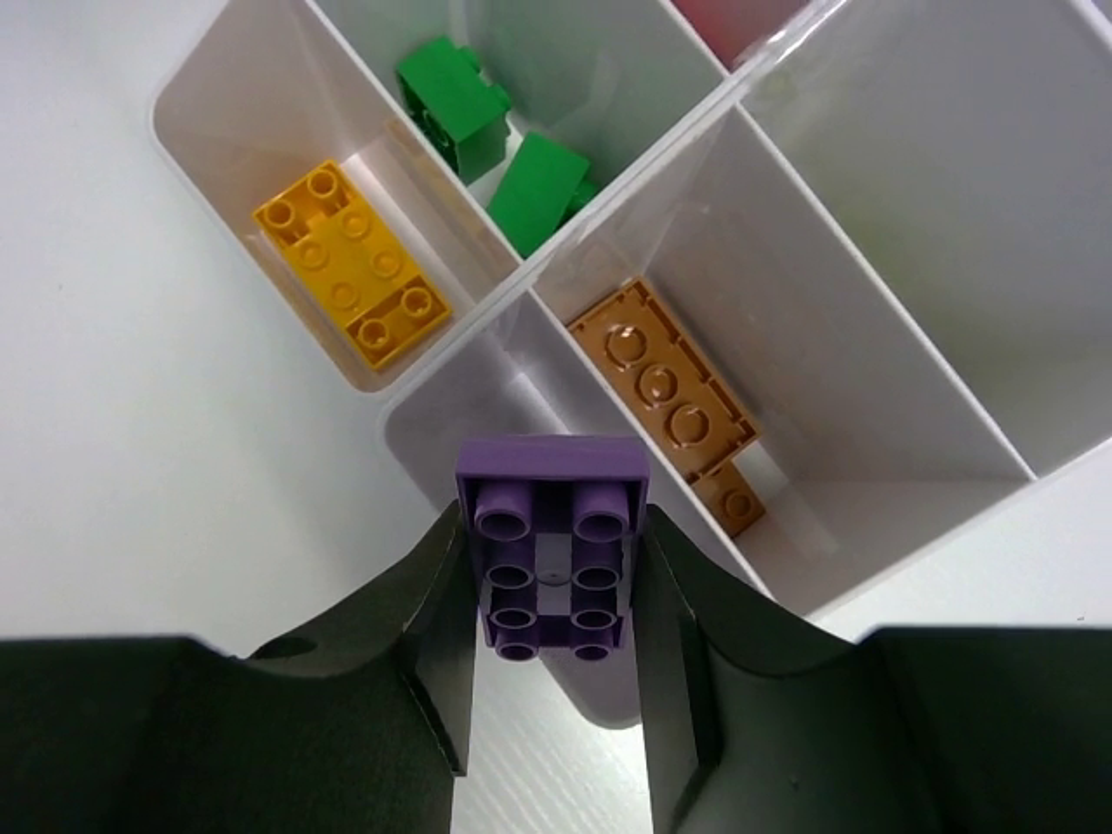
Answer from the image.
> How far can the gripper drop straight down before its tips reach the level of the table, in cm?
Approx. 8.2 centimeters
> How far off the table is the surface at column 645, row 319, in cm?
Approx. 1.8 centimeters
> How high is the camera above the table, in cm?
Approx. 23.2 centimeters
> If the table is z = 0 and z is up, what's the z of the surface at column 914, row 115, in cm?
Approx. 9.6 centimeters
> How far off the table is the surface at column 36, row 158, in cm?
Approx. 0.0 centimeters
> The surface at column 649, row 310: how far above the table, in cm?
Approx. 1.8 centimeters
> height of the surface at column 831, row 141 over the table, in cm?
Approx. 7.2 centimeters
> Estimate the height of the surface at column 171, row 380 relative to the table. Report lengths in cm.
Approx. 0.0 centimeters
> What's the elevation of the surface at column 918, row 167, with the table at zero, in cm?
Approx. 8.7 centimeters
